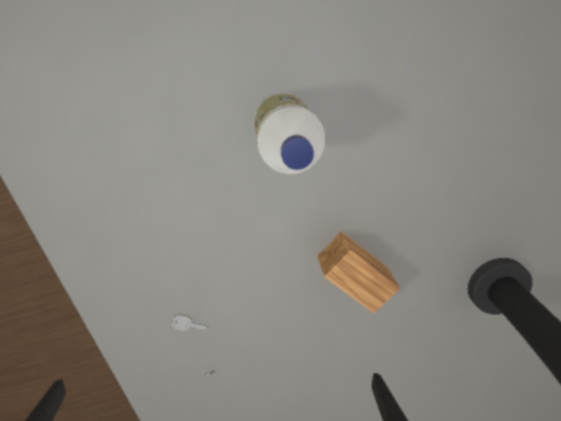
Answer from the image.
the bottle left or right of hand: right
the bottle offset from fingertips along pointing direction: 31cm
